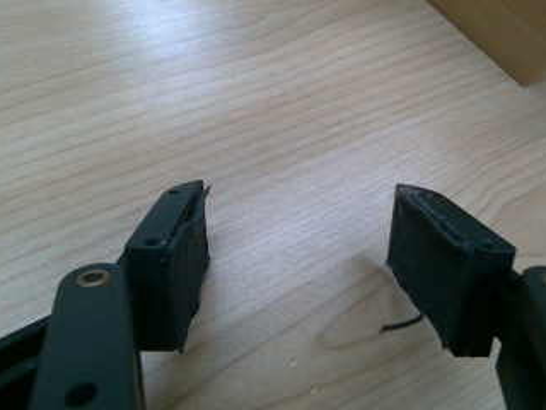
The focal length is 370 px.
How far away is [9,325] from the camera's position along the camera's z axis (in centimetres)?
9.3

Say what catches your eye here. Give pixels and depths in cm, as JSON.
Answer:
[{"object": "box", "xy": [524, 35], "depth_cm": 14.8}]

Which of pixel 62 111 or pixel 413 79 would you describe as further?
pixel 413 79

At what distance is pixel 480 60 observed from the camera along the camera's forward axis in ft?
0.539

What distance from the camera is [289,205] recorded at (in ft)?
0.392

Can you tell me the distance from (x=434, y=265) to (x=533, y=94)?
12.3 cm

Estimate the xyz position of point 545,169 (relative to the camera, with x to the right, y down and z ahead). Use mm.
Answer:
(99, -13, 137)

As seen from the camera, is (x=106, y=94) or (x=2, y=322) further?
(x=106, y=94)

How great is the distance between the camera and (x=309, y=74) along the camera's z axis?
0.150 metres

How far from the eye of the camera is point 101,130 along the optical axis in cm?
12.7

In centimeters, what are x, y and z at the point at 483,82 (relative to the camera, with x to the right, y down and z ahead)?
(8.9, -5.1, 15.7)

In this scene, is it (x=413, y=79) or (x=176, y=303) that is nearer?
(x=176, y=303)

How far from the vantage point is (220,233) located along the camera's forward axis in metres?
0.112

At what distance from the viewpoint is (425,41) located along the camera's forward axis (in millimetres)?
167

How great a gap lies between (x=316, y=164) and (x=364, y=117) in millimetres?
31

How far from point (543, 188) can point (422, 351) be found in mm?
78

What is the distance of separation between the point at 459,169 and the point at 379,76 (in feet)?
0.167

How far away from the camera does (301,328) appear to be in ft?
0.331
